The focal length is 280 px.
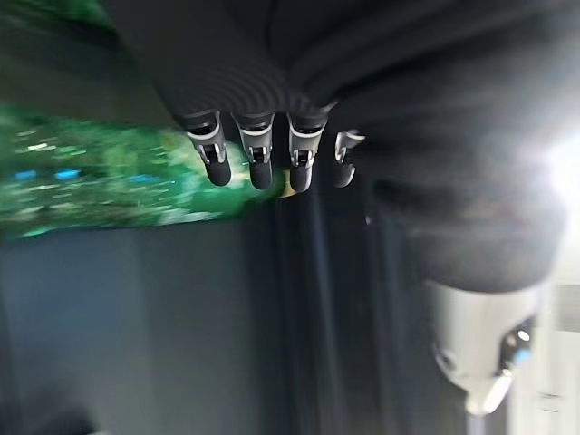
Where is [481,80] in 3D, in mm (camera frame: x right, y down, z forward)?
(31, -26, 48)

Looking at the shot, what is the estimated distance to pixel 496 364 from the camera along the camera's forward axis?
8.2cm

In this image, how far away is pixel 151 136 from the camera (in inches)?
7.67

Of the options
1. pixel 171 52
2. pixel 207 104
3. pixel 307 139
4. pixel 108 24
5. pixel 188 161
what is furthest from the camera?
pixel 108 24

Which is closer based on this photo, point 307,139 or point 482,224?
point 482,224

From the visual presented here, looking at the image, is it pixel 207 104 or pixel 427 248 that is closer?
pixel 427 248

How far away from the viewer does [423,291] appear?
8.2 cm

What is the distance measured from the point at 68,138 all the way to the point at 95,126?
0.64 inches

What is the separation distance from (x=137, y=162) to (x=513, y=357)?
224 millimetres

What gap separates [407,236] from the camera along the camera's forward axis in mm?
72

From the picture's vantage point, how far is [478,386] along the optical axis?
0.09 m

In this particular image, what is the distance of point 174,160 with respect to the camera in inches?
8.34

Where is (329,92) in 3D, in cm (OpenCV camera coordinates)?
(0.7, -3.2, 6.3)

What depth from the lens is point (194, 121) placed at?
0.395 feet

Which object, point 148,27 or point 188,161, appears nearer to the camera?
point 148,27

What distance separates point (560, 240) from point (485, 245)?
16 millimetres

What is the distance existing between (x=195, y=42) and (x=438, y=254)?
3.14 inches

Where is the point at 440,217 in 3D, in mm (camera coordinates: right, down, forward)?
(32, -4, 63)

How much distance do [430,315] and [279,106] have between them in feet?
0.26

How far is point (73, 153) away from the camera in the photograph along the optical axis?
17.0cm

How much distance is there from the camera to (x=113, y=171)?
19.2cm

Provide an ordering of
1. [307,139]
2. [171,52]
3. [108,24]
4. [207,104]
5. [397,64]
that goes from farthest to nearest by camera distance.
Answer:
[108,24], [307,139], [207,104], [171,52], [397,64]

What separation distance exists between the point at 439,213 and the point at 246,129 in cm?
10.7
